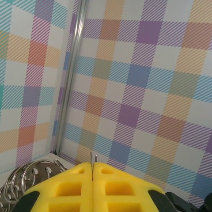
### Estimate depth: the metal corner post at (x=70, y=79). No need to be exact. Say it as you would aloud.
eighty-six centimetres

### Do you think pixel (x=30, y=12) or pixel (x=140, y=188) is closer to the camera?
pixel (x=140, y=188)

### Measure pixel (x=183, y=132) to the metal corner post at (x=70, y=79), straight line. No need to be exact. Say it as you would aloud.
fifty-six centimetres

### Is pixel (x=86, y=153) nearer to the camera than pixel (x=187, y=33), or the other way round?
pixel (x=187, y=33)

